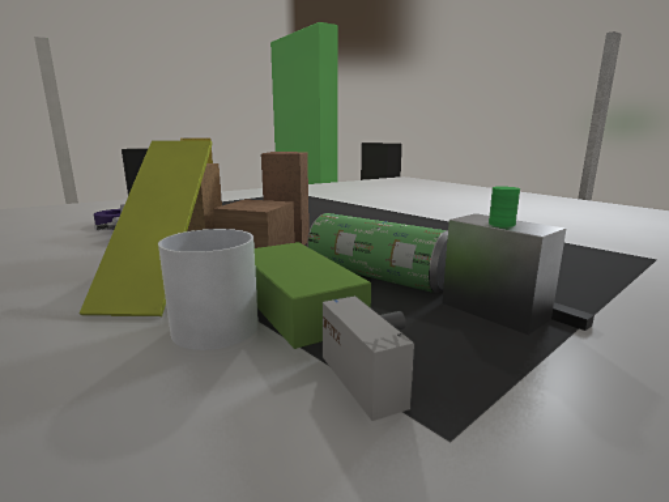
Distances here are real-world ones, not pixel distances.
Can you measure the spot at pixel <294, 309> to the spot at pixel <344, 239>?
5.1 in.
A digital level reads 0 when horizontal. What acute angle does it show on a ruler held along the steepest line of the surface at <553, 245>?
90 degrees.
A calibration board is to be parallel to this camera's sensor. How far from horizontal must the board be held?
74 degrees.
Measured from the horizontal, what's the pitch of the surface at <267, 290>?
90 degrees.
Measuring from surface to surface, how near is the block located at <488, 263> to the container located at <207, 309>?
5.7 in.
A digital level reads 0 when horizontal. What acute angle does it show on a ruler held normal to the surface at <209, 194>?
0 degrees.
